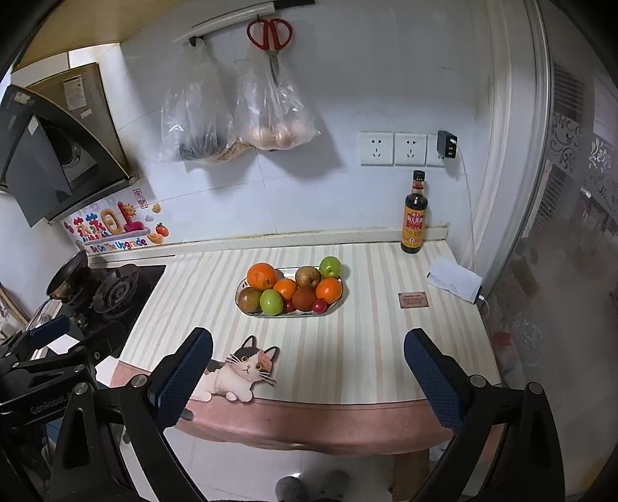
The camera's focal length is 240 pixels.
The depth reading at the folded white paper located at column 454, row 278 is 54.1 cm.
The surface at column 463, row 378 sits 6.7 cm from the camera.
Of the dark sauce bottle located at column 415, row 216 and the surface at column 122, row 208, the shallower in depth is the dark sauce bottle located at column 415, row 216.
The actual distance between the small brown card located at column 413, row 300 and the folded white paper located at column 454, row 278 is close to 13.3 cm.
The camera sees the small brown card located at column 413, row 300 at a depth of 54.6 cm.
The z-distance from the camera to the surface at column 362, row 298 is 57.6 cm.
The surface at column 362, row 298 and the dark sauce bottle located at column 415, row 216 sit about 25.7 cm from each other.
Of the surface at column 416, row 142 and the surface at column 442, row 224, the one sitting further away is the surface at column 442, row 224.
